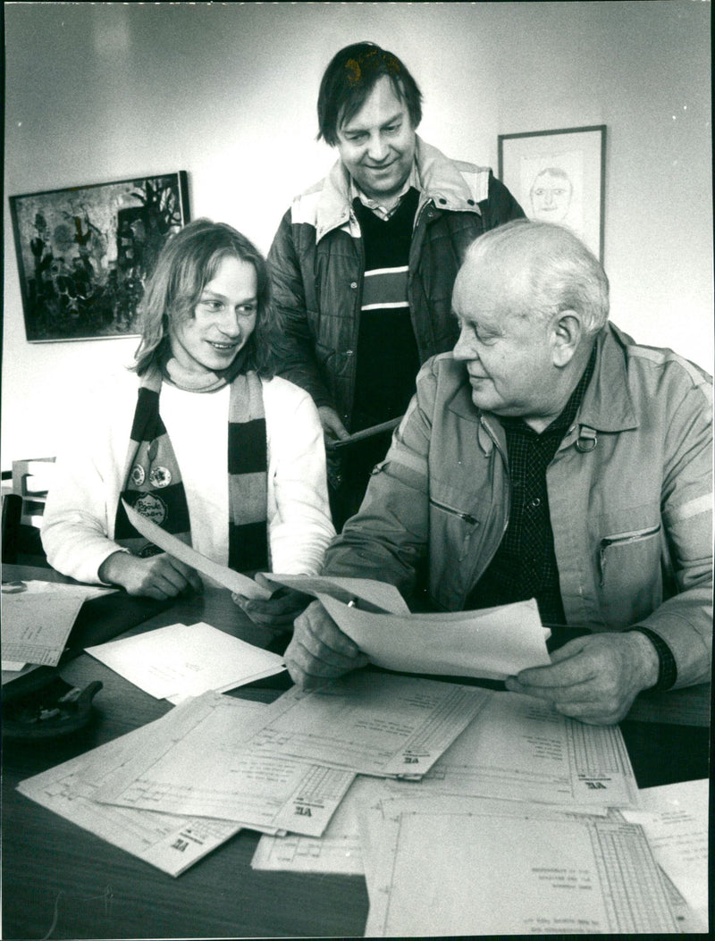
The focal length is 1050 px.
Measured from the camera, the white knit sweater is 155 cm away.
Given the stack of documents located at (252, 764) and the man standing behind located at (374, 256), the farther one from the lens is the man standing behind.
In the comparison between the striped scarf and the white paper sheet located at (508, 871), the closer to the camera is the white paper sheet.
A string stretched from the stack of documents located at (252, 764) to the striped scarf located at (167, 484) would measure 45 cm.
